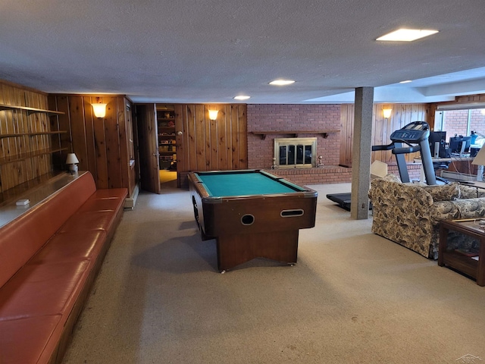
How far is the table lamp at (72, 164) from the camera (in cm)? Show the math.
Opposite edges: (68, 153), (77, 173)
Real size ≈ 35.0 cm
Size in the image = √((77 − 68)² + (173 − 153)²) = 22 px
Focal length ≈ 340 px
Distance from the camera = focal length × real size ÷ size in the image = 340 × 35.0 ÷ 22 = 540.9 cm
